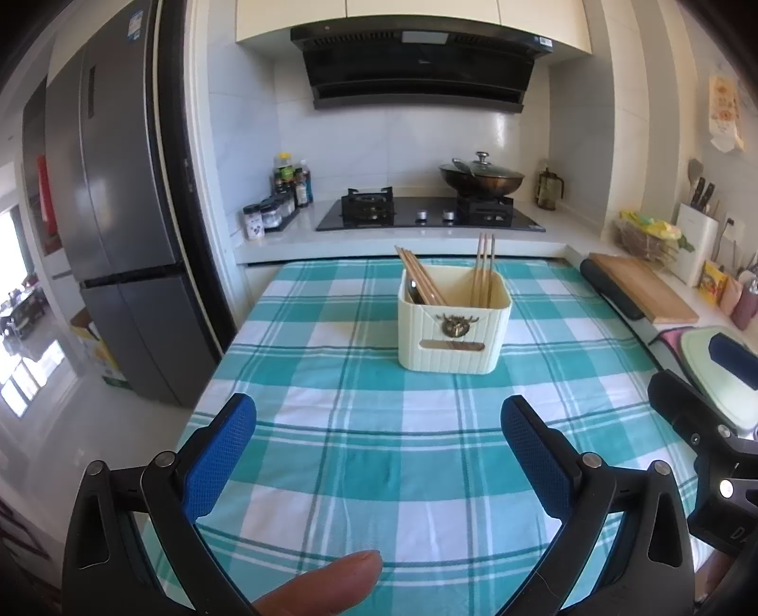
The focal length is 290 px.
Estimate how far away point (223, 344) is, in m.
0.935
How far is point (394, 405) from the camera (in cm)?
40.3
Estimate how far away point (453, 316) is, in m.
0.382
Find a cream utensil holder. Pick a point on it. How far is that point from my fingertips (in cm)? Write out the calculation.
Where the fingertips would meet: at (376, 390), depth ≈ 13.1 cm
Cream utensil holder: at (459, 339), depth ≈ 40.1 cm
Ahead = object depth - fingertip depth = 40.1 - 13.1 = 27.0 cm
Right of the fingertips ≈ 11.7 cm
Down from the fingertips ≈ 0.0 cm
Straight-line distance = sqrt(ahead^2 + right^2 + down^2) = sqrt(27.0^2 + 11.7^2 + 0.0^2) = 29.4 cm
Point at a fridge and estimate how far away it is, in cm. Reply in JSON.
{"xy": [143, 253], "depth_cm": 75.1}
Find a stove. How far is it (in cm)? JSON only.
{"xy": [359, 210], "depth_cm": 96.6}
